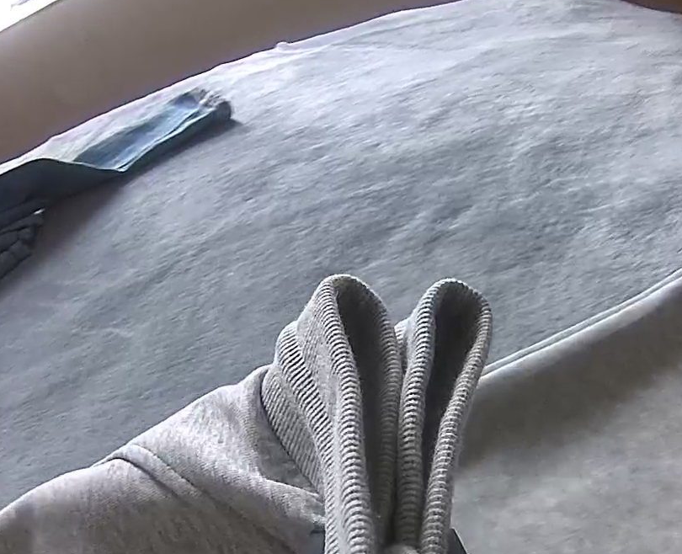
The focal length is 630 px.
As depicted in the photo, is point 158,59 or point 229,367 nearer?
point 229,367

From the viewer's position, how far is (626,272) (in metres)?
0.335

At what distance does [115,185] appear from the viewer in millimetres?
604

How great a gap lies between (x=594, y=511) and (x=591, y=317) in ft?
0.379

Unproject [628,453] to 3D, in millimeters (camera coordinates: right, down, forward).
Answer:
(127, 74, 248)

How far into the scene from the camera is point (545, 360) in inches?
10.95

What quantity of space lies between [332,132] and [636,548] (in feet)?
1.399

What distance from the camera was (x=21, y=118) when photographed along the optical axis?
1441 millimetres

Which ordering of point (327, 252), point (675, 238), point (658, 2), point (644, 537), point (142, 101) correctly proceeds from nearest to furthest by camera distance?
point (644, 537) → point (675, 238) → point (327, 252) → point (142, 101) → point (658, 2)

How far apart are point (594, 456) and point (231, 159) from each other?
16.56 inches

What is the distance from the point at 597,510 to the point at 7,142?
1.645 metres

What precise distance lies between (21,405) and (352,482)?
366 millimetres

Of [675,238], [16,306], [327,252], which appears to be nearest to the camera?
[675,238]

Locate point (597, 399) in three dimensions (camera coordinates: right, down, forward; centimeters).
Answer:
(11.8, 5.4, 26.9)

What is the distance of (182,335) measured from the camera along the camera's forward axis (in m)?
0.394

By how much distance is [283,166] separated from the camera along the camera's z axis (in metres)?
0.524

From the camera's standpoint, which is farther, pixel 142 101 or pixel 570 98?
pixel 142 101

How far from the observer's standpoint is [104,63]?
55.66 inches

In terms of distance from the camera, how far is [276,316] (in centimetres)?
38.0

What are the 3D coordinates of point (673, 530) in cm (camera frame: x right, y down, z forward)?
(13.5, 9.9, 21.4)

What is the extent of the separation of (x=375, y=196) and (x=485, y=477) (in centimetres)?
24.7

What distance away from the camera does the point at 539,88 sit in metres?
0.533
